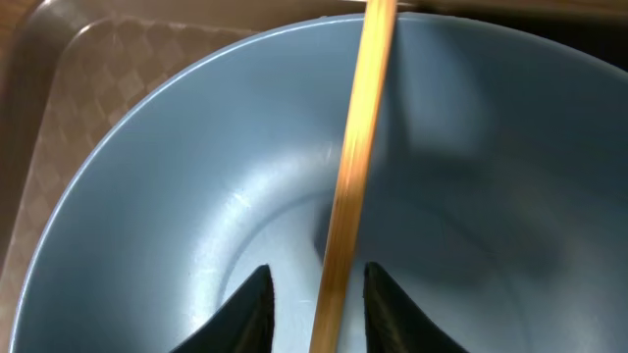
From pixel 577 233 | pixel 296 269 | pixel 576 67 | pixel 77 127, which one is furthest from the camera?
pixel 77 127

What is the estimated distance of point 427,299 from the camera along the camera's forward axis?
0.381ft

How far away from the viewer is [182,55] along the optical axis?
0.149 metres

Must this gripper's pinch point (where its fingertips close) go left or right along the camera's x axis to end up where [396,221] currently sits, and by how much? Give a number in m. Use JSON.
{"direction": "right", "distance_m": 0.032}

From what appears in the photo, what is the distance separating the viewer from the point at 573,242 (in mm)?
94

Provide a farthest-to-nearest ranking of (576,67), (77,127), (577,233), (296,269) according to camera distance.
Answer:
(77,127) > (296,269) > (577,233) > (576,67)

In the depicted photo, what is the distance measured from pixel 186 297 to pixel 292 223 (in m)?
0.054

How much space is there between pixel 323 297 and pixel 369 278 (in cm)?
1.7

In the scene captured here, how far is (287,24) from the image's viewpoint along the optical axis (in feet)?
0.451

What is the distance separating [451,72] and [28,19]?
19.7cm

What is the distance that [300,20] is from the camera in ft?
0.446

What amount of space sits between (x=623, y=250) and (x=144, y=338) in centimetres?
16.0

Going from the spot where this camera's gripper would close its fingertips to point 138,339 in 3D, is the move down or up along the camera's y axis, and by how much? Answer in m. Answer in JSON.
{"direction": "down", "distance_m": 0.029}

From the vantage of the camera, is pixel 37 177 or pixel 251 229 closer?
pixel 251 229

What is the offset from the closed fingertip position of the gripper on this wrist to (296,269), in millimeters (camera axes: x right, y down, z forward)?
(-5, 3, 32)

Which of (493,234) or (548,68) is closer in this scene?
(548,68)

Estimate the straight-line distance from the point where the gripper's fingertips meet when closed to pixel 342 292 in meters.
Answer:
0.011

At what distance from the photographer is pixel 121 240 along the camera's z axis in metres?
0.112

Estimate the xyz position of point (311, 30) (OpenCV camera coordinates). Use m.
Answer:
(0.000, -0.039, 0.087)

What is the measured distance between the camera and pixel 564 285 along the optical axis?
9.8 cm

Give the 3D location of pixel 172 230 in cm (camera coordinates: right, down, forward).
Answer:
(-5.3, 2.1, 12.1)

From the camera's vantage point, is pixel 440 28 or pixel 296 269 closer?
pixel 440 28

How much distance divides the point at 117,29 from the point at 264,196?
4.59 inches

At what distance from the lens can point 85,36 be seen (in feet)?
0.530

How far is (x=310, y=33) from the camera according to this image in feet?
0.286

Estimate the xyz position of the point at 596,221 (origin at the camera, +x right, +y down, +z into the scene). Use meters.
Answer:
(0.079, 0.013, 0.087)
